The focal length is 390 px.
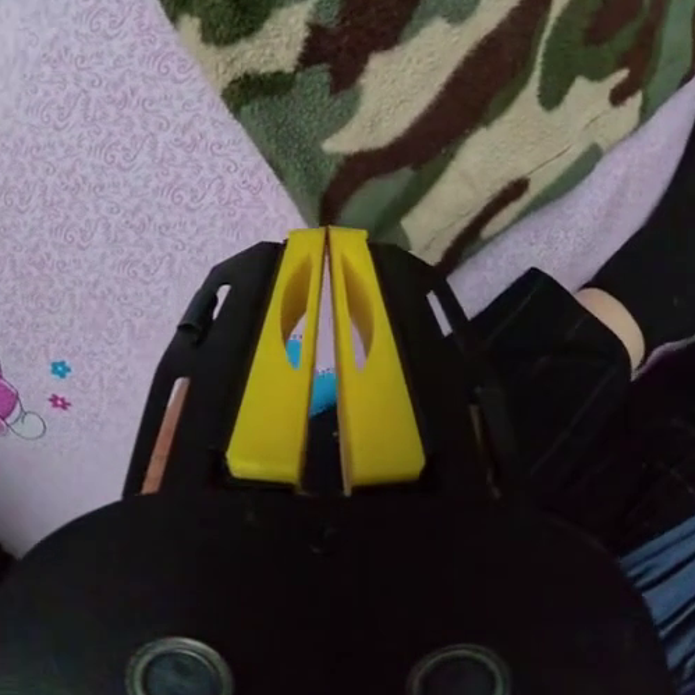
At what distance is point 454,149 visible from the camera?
0.635 feet

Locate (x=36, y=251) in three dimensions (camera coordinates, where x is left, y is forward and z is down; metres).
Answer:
(0.172, 0.170, -0.043)

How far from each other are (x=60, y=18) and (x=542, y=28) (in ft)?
0.85

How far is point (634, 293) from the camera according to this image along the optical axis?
26.1 cm

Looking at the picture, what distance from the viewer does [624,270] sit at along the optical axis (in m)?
0.28

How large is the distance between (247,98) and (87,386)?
21.4cm

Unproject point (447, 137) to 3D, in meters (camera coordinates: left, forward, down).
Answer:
(-0.057, 0.188, -0.110)

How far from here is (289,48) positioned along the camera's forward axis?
14.0 cm

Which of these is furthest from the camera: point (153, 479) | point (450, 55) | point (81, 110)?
point (450, 55)

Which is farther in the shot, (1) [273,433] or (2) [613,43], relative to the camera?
(2) [613,43]

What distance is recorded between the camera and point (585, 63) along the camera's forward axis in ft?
0.58

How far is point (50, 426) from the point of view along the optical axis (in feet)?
0.83

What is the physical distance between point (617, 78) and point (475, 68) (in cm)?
12.3

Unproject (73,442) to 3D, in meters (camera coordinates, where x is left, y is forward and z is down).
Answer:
(0.212, 0.266, 0.088)

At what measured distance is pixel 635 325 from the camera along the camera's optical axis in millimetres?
253

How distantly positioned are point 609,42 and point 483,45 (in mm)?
108

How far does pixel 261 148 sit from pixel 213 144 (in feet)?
0.08

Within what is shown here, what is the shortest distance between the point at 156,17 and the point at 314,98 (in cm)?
8.6

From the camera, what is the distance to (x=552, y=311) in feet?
0.83

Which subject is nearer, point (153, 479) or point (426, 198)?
point (153, 479)

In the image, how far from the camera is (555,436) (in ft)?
0.73

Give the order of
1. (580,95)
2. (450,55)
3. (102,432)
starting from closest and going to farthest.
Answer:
(450,55) → (580,95) → (102,432)

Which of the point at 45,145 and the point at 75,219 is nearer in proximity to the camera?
the point at 45,145
